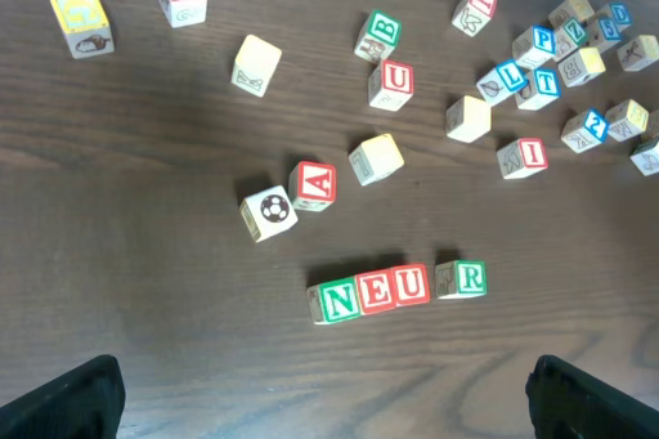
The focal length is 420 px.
What's the range from the camera to the yellow-faced cube at (469,113) in centimetres? Round it. Spell it out.
=> thirty-eight centimetres
What's the range from the camera to the white-faced cube at (538,94) in centimetres? Round it. Spell it out.
=> forty-two centimetres
which way to nudge the arm for the yellow-faced cube at (469,113), left or right
=> right
hmm, the white-faced cube at (538,94)... left of my hand or right?
=> right
